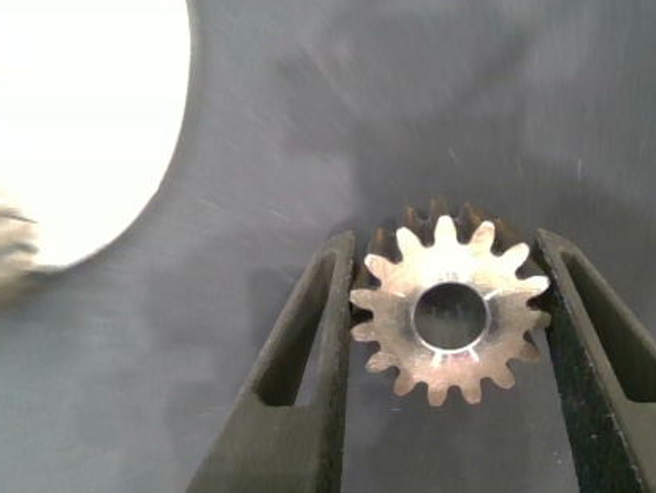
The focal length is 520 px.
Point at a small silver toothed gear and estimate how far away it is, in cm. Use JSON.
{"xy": [453, 263], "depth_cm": 10.4}
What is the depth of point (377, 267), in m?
0.105
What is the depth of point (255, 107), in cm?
12.9
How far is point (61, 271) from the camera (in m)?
0.146
